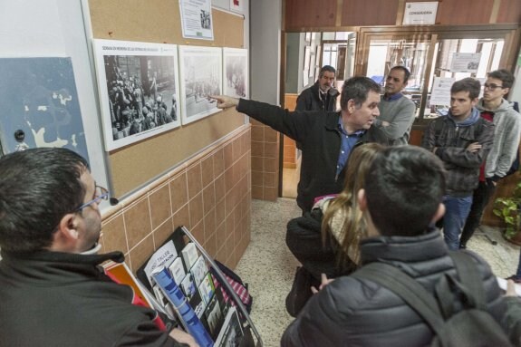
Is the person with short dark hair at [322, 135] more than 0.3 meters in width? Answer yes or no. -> yes
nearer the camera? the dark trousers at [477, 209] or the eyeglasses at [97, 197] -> The eyeglasses is the nearer one.
